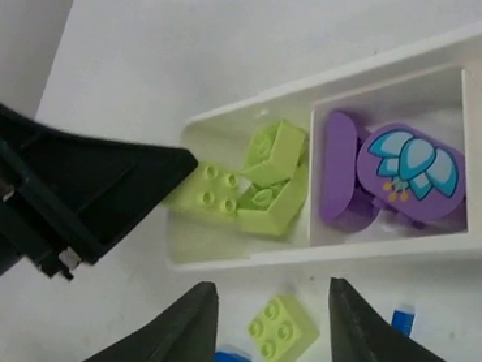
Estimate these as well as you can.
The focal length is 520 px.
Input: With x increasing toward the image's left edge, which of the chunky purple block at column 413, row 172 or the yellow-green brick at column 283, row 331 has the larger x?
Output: The yellow-green brick
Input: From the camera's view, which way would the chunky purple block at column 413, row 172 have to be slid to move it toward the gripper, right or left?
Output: Left
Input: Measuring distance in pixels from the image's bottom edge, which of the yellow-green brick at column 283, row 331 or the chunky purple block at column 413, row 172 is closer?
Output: The yellow-green brick
